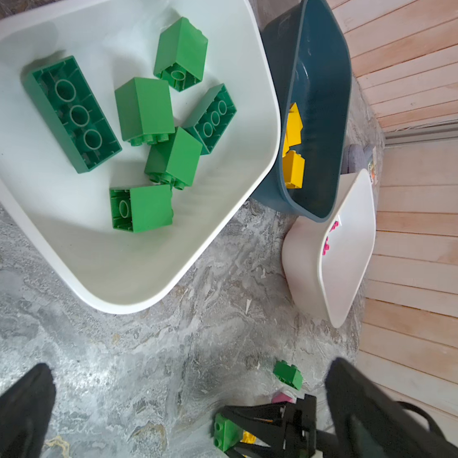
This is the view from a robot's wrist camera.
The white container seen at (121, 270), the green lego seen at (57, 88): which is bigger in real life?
The white container
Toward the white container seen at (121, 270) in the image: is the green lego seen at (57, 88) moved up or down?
Down
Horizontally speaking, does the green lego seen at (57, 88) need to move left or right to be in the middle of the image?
Right
